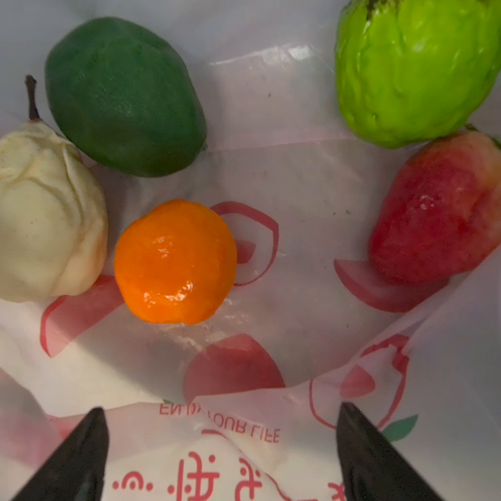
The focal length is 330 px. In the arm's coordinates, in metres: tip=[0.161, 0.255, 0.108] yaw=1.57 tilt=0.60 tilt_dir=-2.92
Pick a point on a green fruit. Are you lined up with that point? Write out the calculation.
Green fruit: pixel (428, 26)
Going straight down, the gripper lands at: (239, 348)
Offset right in the image ≈ 0.081 m
Offset up in the image ≈ 0.129 m
Image right, in the arm's axes = (cos(yaw), sin(yaw)) = (cos(1.57), sin(1.57)) = (0.001, 1.000)
Image up, in the arm's axes = (-sin(yaw), cos(yaw)) = (-1.000, 0.001)
Move = offset right * image right + offset up * image up = 0.081 * (0.001, 1.000) + 0.129 * (-1.000, 0.001) = (-0.129, 0.081) m
Goal = tip + move = (0.161, 0.255) + (-0.129, 0.081) = (0.032, 0.336) m
Distance to move = sqrt((-0.129)^2 + 0.081^2) = 0.152 m
Lined up (within 0.02 m)? 0.152 >= 0.02, so no
